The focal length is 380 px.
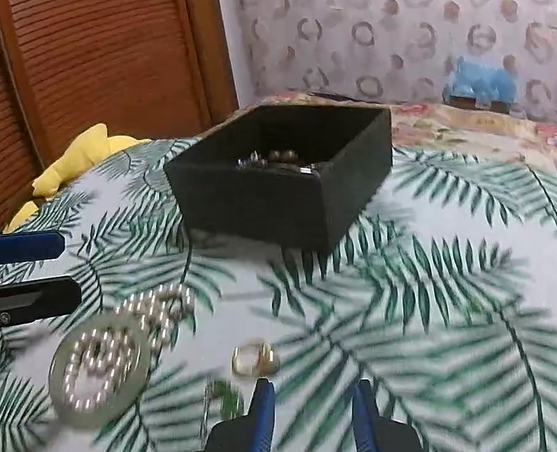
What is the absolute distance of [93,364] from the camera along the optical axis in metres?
0.194

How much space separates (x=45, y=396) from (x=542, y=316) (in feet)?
0.950

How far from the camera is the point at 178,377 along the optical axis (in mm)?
179

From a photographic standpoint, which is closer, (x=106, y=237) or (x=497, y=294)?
(x=497, y=294)

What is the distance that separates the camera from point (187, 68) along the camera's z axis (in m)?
1.348

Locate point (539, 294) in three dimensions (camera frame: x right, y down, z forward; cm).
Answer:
(14.6, 3.2, 17.4)

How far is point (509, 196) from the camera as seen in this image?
258 mm

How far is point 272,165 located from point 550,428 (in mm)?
275

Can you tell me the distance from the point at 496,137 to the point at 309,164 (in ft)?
3.328

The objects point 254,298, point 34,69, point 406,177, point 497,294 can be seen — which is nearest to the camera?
point 497,294

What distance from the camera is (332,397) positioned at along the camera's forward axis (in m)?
0.153

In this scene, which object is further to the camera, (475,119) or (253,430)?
(475,119)

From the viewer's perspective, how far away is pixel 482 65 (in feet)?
5.457

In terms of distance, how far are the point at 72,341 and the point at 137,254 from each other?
94mm

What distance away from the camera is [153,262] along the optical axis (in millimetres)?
269

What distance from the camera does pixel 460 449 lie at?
0.118 metres

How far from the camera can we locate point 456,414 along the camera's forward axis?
0.132 m

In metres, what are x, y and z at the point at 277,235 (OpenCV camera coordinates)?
(0.000, 0.006, 0.247)

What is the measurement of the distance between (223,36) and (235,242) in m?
2.353

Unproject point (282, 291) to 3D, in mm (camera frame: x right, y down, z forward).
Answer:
(2, 38, 216)

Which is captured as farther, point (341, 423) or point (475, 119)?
point (475, 119)

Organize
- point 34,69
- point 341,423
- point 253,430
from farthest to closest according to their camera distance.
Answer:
point 34,69 → point 341,423 → point 253,430

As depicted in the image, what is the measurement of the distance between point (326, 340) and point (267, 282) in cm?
5.9
